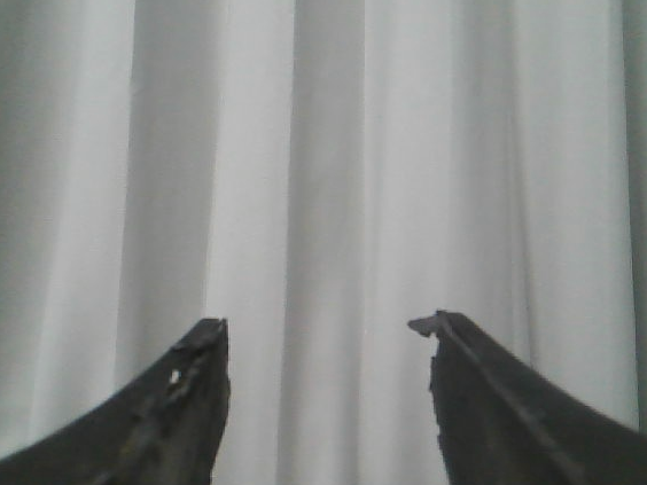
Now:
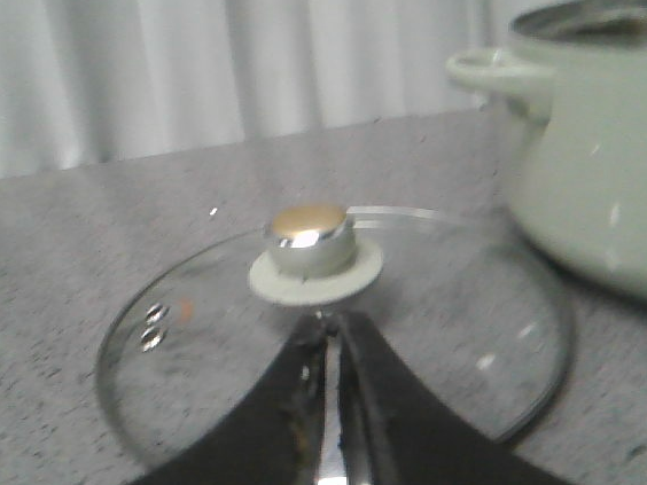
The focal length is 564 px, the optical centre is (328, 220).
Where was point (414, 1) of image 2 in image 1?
hidden
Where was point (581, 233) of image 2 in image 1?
out of view
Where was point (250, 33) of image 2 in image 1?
[298, 399]
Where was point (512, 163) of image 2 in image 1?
out of view
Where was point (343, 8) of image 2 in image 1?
[390, 387]
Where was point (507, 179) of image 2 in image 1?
out of view
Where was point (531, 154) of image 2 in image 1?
out of view
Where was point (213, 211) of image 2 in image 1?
out of view
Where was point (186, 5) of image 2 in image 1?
[242, 370]
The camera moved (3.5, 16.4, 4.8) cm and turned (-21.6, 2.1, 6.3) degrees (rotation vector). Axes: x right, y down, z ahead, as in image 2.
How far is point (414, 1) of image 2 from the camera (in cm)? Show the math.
In image 1: hidden, so can't triangulate
Depth ≈ 62.1 cm
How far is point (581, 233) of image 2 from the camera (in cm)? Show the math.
In image 1: out of view, so can't triangulate
Depth ≈ 26.9 cm
